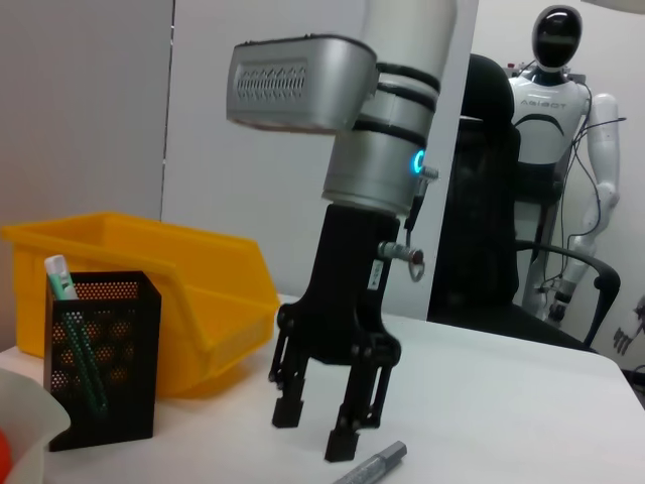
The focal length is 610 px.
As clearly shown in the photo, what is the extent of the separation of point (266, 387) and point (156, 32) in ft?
1.657

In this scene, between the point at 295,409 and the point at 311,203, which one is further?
the point at 311,203

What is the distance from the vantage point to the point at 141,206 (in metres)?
0.842

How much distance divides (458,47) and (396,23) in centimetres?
46.0

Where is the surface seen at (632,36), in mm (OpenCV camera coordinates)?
(1234, -812, 2418)

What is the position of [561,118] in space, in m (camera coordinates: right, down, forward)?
(0.885, -0.454, 2.232)

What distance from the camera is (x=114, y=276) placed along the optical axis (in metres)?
0.486

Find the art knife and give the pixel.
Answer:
[371, 466]

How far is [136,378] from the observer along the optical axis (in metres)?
0.441

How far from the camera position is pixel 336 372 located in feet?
2.013

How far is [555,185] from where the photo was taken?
2.326 metres

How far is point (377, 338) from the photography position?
39.0 centimetres

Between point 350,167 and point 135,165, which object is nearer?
point 350,167

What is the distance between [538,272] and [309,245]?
1.828m

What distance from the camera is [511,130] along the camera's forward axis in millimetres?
1965

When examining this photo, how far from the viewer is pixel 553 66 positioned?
7.227 ft

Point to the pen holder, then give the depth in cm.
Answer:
(101,358), 42.7 cm

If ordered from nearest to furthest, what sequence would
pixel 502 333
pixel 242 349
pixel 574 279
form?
pixel 242 349
pixel 502 333
pixel 574 279

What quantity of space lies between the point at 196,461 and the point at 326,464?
0.305 ft
